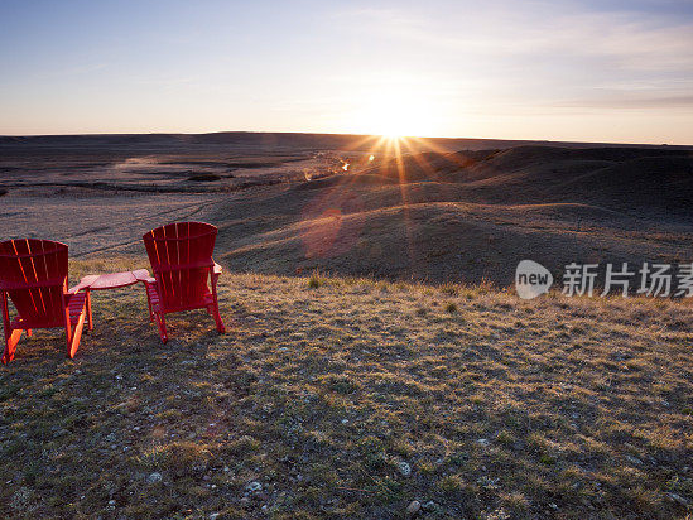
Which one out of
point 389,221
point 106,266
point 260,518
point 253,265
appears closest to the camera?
point 260,518

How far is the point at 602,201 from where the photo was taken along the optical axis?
86.9ft

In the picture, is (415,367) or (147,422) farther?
(415,367)

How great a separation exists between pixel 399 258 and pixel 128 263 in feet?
27.2

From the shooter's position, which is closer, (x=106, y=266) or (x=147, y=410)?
(x=147, y=410)

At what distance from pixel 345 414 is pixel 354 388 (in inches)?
21.2

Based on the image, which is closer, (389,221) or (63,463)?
(63,463)

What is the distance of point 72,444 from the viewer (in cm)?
360

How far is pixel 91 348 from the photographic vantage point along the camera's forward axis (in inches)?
217

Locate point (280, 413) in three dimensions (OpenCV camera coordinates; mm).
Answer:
(-636, 1466, 4185)

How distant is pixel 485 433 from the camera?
4.07 metres

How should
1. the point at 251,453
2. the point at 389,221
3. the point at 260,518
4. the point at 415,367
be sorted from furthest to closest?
1. the point at 389,221
2. the point at 415,367
3. the point at 251,453
4. the point at 260,518

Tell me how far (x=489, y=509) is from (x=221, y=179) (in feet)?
177

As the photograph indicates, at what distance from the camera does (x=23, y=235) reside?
21557 mm

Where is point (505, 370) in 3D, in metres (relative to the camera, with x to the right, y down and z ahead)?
(1.78, 1.27, 5.37)

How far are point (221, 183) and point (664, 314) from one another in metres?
46.1

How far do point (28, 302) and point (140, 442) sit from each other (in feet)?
9.04

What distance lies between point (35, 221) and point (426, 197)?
24.0m

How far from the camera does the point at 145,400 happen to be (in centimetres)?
431

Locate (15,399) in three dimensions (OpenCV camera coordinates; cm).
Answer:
(-343, 145, 423)

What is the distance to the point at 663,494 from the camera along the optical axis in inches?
137

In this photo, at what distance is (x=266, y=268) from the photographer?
1479 centimetres

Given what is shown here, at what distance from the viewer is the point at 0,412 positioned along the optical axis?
400 centimetres
